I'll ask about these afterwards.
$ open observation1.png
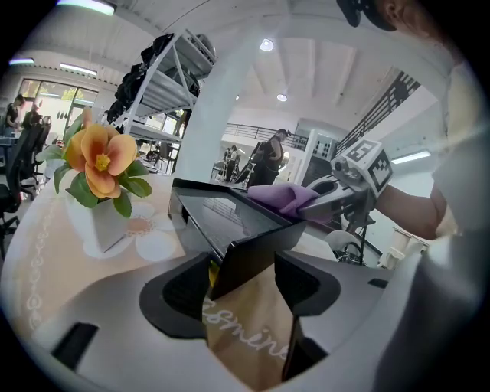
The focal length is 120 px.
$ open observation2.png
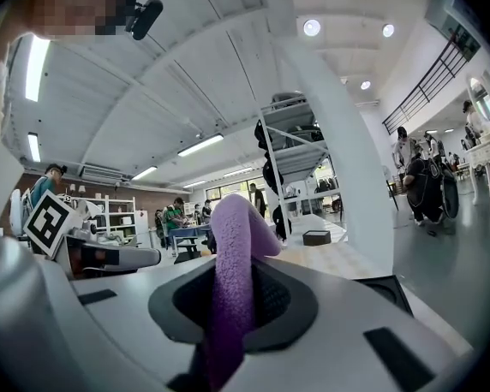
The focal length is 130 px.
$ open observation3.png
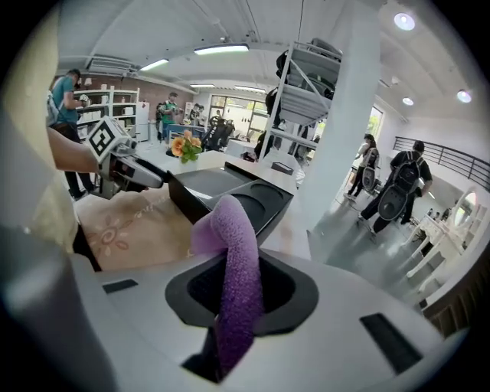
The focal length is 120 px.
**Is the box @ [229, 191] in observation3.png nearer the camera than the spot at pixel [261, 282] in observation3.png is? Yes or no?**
no

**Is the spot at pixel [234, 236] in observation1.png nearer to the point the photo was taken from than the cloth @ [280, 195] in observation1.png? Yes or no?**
yes

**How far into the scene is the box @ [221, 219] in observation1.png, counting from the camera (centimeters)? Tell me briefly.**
Maybe 15.2 centimetres.

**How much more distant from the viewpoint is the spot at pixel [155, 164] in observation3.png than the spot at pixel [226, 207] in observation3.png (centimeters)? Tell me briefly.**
Around 14.0 centimetres, I think.

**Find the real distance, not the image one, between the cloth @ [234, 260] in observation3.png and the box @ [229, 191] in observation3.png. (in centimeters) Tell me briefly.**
That's roughly 16.6 centimetres.

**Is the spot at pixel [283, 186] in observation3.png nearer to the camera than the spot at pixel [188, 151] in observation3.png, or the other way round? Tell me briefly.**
The closer one is the spot at pixel [188, 151] in observation3.png.

